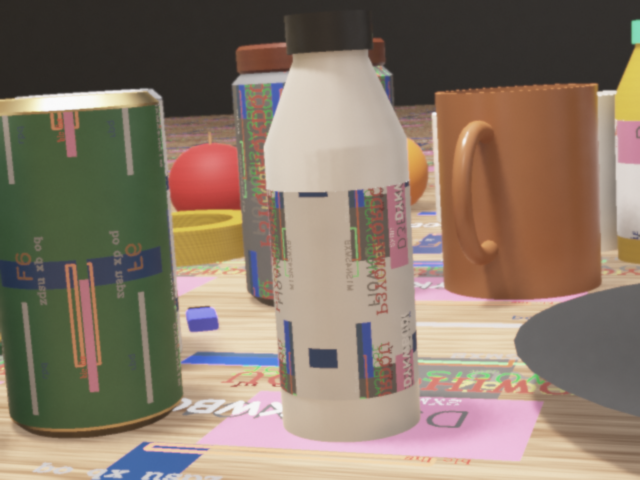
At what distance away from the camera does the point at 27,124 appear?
376mm

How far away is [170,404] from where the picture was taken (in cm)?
41.1

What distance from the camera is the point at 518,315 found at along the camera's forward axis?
21.42 inches

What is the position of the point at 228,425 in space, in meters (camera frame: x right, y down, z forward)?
(-0.033, 0.068, 0.401)

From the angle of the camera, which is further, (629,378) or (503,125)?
(503,125)

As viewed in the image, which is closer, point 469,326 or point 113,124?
point 113,124

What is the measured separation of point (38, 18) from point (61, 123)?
3.500 metres

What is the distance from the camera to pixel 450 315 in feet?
1.815

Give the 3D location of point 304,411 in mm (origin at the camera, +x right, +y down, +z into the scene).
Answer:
(-5, 59, 379)

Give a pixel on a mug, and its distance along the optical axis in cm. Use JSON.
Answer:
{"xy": [520, 191], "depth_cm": 56.9}

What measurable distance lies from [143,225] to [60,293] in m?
0.038

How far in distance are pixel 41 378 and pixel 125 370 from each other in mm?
30

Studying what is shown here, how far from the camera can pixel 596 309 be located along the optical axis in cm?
47.2

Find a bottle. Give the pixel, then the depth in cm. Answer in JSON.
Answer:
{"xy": [341, 239], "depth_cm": 36.4}

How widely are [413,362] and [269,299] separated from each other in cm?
21.5

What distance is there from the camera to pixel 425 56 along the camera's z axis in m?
3.307

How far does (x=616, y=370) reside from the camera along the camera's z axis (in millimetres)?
408

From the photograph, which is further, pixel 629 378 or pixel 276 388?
pixel 276 388

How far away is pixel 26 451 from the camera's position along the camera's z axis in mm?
386
